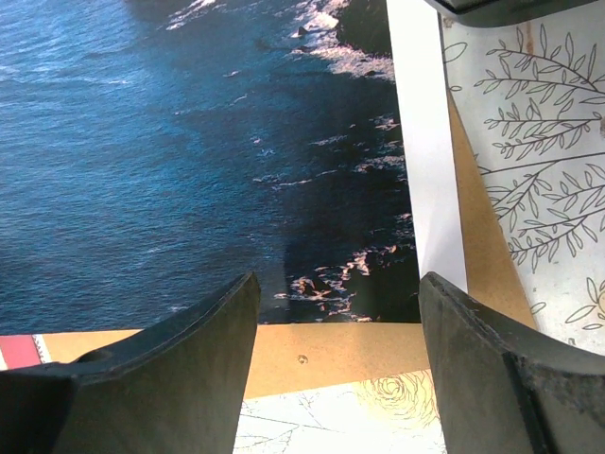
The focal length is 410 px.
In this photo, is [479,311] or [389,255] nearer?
[479,311]

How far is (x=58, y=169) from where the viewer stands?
22.3cm

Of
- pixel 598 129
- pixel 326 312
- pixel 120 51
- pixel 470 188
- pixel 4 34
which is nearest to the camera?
pixel 598 129

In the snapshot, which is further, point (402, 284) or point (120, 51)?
point (120, 51)

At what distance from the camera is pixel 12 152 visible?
0.757 feet

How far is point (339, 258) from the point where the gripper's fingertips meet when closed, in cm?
2.0

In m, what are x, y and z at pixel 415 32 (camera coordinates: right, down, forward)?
(0.039, -0.067, 0.139)

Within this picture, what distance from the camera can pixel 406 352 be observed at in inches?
6.30

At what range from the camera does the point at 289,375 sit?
0.634ft

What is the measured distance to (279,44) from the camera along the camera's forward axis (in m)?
0.164

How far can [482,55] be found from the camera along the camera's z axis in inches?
5.10

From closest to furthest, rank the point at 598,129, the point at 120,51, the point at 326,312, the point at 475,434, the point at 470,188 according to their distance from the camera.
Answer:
the point at 475,434 → the point at 598,129 → the point at 470,188 → the point at 326,312 → the point at 120,51

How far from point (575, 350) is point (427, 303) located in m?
0.060

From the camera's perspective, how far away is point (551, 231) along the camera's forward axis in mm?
127

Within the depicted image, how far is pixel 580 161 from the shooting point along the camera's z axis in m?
0.120

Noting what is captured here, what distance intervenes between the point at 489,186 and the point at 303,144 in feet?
0.241

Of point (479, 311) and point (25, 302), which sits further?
point (25, 302)

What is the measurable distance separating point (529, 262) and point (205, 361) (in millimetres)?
108

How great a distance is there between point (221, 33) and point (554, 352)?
168mm

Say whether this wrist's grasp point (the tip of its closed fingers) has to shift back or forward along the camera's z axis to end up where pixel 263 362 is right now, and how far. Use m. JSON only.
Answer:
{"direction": "forward", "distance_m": 0.050}

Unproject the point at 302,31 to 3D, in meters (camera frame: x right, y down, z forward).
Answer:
(0.000, -0.076, 0.159)

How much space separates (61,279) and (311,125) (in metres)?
0.165

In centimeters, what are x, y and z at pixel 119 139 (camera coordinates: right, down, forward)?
(-8.8, -4.3, 20.7)

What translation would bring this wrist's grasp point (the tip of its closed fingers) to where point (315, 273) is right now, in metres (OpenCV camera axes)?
(-0.007, 0.000, 0.025)

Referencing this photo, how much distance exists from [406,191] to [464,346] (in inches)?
2.81

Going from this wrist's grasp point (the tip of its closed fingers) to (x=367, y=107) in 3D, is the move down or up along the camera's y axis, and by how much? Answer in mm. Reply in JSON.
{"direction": "up", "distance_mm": 65}

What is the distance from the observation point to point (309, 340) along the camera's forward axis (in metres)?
0.183
